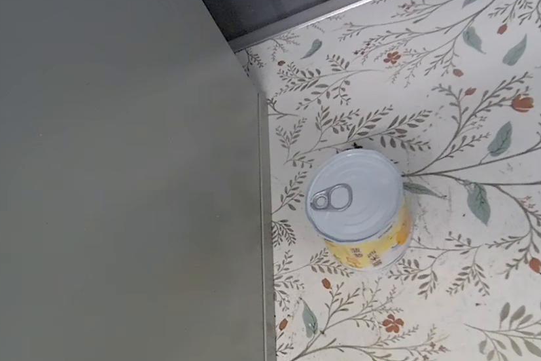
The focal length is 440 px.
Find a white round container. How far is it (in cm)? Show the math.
Pixel: (358, 210)
Opposite edges: (328, 160), (398, 257)
Apparent size = sqrt((398 - 328)^2 + (257 - 160)^2) = 120 px
Physical size: about 9.1 cm
Distance = focal length * physical size / apparent size = 440 * 9.1 / 120 = 33.4 cm
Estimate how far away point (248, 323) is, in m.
0.351
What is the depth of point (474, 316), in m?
0.323
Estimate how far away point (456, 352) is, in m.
0.320
